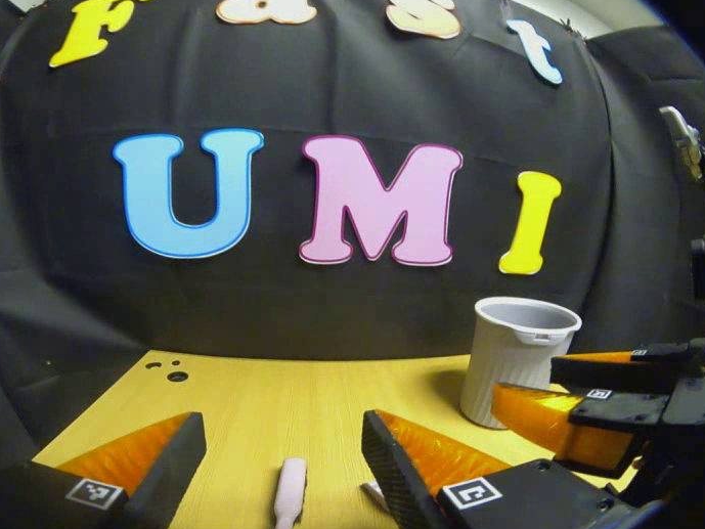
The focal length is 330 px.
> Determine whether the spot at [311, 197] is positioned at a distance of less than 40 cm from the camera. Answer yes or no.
no
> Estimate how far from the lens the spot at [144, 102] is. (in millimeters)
Looks like 432 mm.
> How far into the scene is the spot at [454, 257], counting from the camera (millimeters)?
That's 636 mm.
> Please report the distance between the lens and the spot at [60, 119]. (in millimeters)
Close to 391 mm.
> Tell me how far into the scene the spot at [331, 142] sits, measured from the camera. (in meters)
0.523 m, roughly.
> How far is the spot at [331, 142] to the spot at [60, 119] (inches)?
I get 21.6 in.
